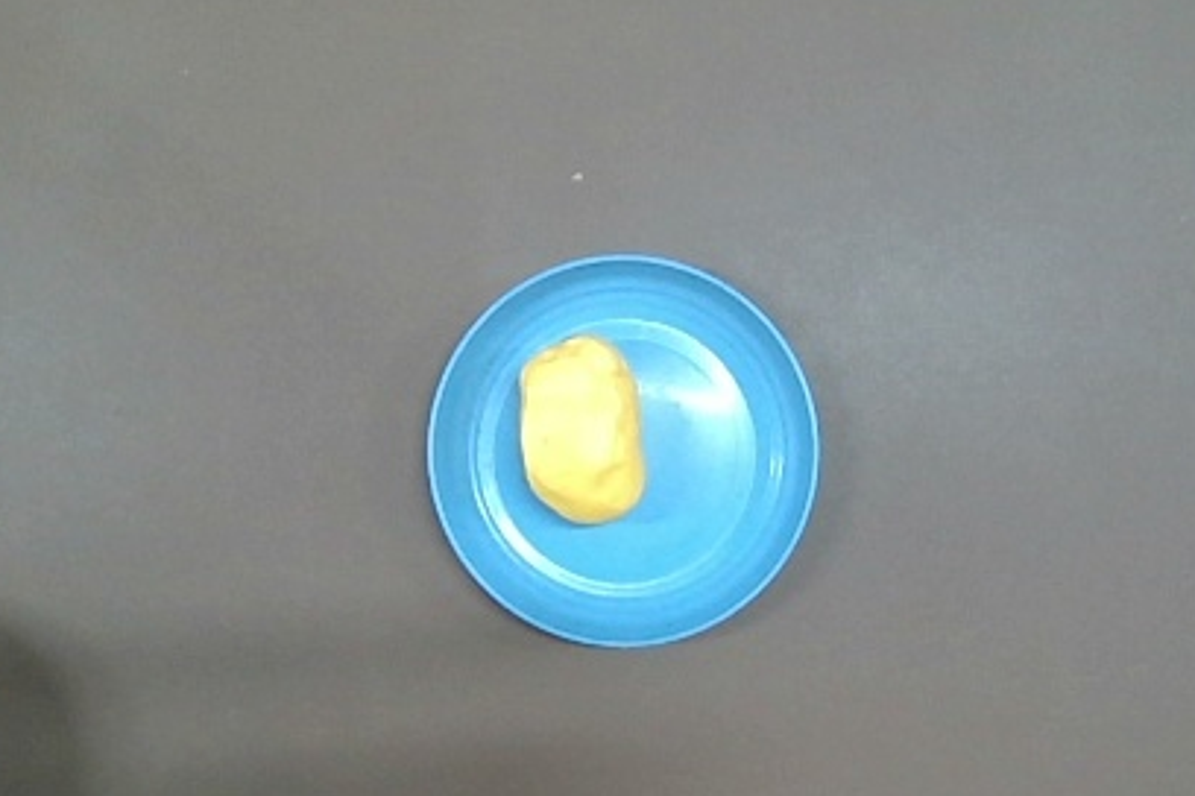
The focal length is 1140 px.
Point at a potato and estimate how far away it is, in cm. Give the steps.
Location: (581, 431)
Opposite edges: (573, 339), (588, 522)
Apparent size = √((588 - 573)² + (522 - 339)²) = 184 px
True size ≈ 8.9 cm
Depth = focal length × true size / apparent size = 1140 × 8.9 / 184 = 55.1 cm
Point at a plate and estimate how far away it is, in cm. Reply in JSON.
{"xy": [739, 528], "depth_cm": 58.3}
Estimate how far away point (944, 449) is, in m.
0.591
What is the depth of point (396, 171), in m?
0.582
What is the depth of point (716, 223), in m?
0.584
